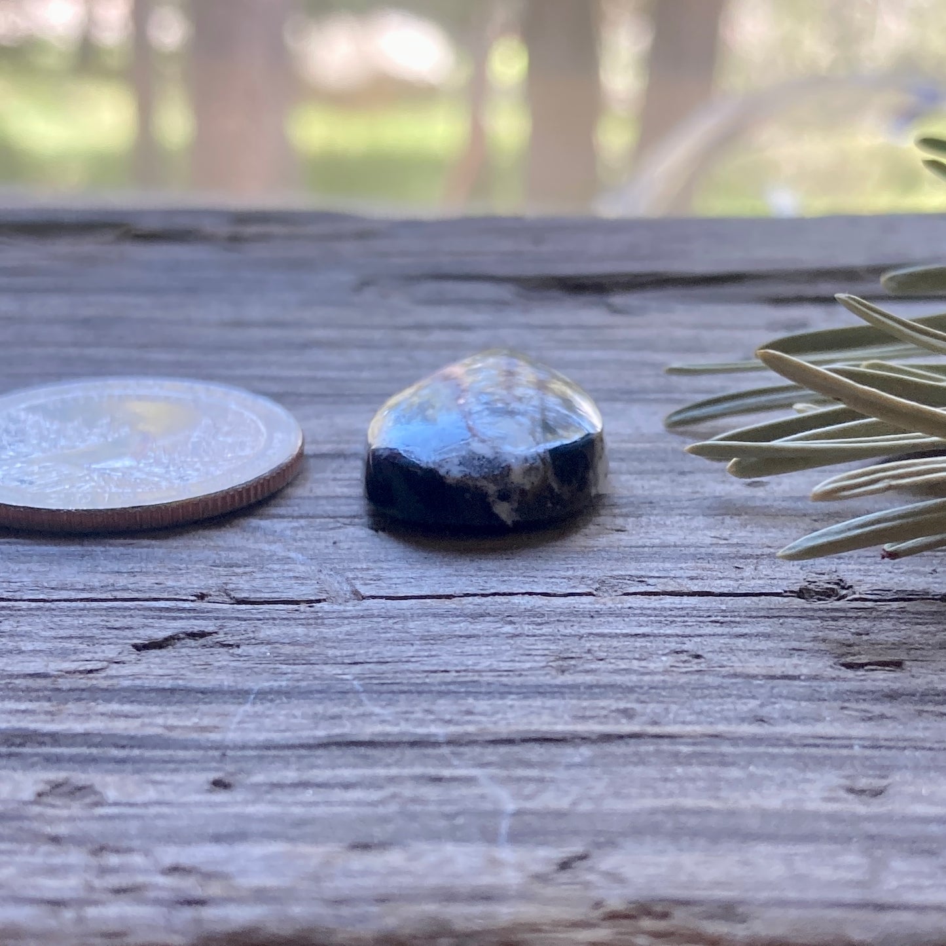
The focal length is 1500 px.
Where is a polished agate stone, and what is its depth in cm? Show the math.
Position in the image: (486, 446)
Edge pixels: (367, 459), (601, 433)
Size in the image = sqrt((601 - 367)^2 + (459 - 433)^2) = 235 px
Physical size: about 1.5 cm
Distance from the camera = focal length * physical size / size in the image = 1500 * 1.5 / 235 = 9.6 cm
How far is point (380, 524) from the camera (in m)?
0.096
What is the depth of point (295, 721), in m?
0.077
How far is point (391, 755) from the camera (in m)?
0.075
